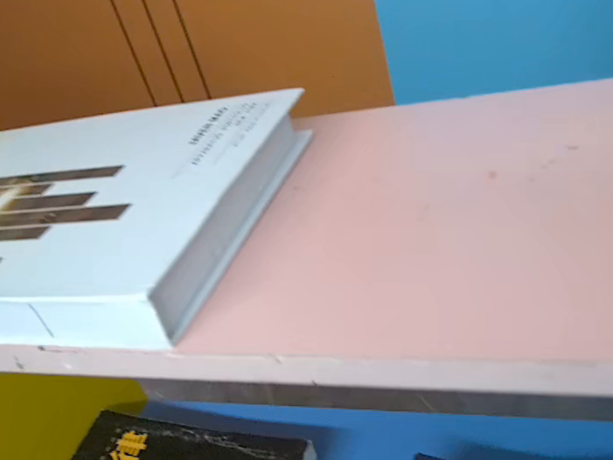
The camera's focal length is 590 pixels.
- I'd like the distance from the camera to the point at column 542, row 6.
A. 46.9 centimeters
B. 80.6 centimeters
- A.
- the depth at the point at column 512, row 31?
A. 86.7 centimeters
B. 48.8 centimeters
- B.
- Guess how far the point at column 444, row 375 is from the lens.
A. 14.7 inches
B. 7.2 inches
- B.
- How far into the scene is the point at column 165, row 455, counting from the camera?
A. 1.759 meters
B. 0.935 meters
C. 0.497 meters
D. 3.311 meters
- C.
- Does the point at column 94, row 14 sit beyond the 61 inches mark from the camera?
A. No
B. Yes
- A.
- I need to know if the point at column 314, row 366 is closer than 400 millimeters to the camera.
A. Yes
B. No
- A.
